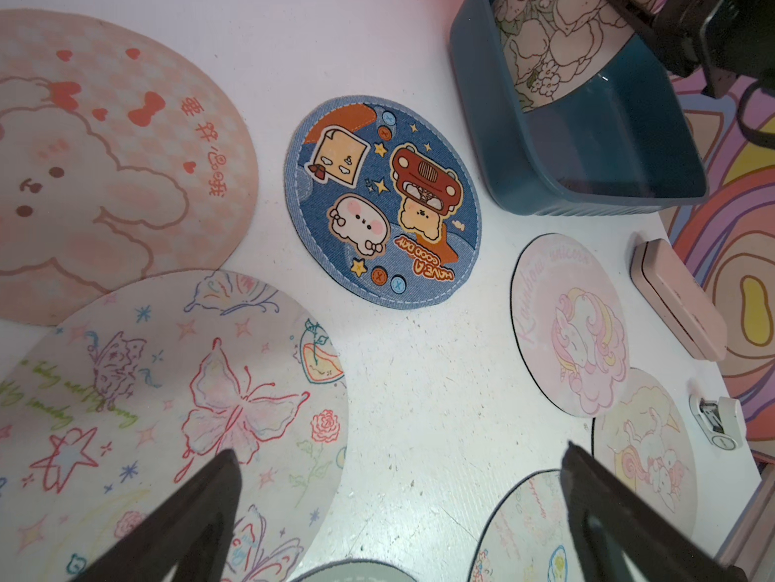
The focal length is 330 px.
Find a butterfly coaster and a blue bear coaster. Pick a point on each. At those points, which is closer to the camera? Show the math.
Butterfly coaster: pixel (193, 366), depth ≈ 18.9 cm
Blue bear coaster: pixel (384, 207), depth ≈ 27.5 cm
Depths: 18.9 < 27.5
Answer: butterfly coaster
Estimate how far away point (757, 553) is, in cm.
40.6
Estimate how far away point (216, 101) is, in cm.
23.3
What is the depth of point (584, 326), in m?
0.358
